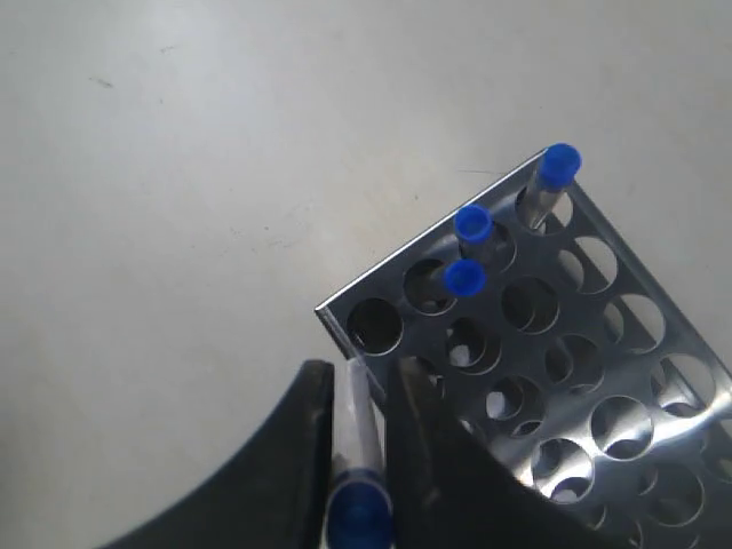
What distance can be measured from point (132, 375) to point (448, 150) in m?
0.205

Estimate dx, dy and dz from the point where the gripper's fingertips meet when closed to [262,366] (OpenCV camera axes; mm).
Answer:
(-52, 28, 172)

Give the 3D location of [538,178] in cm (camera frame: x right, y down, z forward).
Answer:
(5.7, -2.4, 18.5)

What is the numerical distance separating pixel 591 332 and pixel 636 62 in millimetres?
172

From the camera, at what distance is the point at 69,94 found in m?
0.326

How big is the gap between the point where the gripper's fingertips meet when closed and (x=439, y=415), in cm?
3.1

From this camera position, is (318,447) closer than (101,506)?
Yes

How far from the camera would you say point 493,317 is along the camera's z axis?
0.206m

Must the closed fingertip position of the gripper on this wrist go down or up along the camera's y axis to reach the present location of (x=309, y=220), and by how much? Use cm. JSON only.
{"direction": "up", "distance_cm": 4.9}

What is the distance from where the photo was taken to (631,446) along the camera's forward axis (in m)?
0.199

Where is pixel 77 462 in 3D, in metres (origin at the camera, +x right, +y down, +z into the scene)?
(-0.148, 0.109, 0.294)

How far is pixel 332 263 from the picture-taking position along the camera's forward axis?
0.297 m

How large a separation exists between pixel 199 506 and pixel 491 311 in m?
0.154

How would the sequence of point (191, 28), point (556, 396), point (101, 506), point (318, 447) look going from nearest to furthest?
point (318, 447)
point (556, 396)
point (101, 506)
point (191, 28)

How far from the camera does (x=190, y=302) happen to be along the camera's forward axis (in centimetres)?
30.1

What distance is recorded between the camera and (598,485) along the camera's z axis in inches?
7.74

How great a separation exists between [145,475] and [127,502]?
16mm

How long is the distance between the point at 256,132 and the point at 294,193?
0.042 m

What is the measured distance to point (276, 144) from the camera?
0.310 meters

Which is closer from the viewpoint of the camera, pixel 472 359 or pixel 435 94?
pixel 472 359

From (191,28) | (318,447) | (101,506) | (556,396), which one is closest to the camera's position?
(318,447)

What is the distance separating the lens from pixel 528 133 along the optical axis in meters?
0.299

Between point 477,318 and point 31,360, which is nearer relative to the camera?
point 477,318

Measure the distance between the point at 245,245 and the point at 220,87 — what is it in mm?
92

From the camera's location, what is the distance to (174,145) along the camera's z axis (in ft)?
1.034

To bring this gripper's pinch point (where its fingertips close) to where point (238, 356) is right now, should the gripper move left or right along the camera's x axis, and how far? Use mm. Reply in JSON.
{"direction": "left", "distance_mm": 65}

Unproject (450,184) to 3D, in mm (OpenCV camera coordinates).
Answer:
(45, -35, 298)
